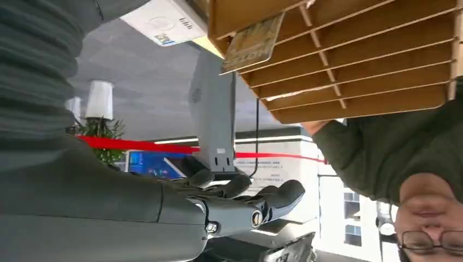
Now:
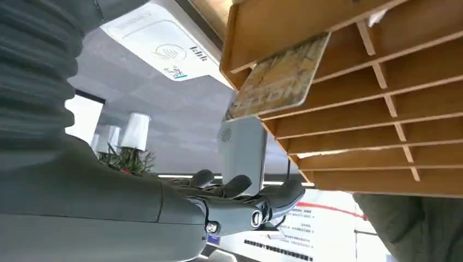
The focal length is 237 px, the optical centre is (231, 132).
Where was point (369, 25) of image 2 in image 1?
[307, 7]
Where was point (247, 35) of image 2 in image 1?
[226, 10]
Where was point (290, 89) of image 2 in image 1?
[261, 51]
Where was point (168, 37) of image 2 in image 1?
[161, 11]
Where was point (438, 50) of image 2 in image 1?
[347, 22]
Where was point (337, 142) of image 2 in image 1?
[293, 87]
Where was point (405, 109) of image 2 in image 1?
[333, 60]
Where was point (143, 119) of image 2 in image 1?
[106, 86]
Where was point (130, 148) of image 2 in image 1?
[97, 118]
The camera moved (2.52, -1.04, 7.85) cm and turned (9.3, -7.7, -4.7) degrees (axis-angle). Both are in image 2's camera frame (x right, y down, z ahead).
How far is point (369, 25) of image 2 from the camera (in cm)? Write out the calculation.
Same point in image 1: (307, 7)
Lens distortion: small
Without the rotation = (307, 7) rotated by (-9.3, 7.7, 4.7) degrees = (346, 55)
Shift in y = 55 - 25 = 30 px
Pixels from centre = 55 - 132 = -77 px
Depth = (focal length * move down - pixels from centre * move ahead) / shift = (237 * (-1.04) - (-77) * 7.85) / 30 = (-246.48 - (-604.45)) / 30 = 357.97 / 30 = 11.9 cm
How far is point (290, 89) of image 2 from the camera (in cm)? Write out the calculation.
Same point in image 1: (261, 51)
Lens distortion: small
Without the rotation = (261, 51) rotated by (-9.3, 7.7, 4.7) degrees = (297, 94)
Shift in x = 297 - 290 = 7 px, too small to triangulate
Estimated depth: about 11.2 cm
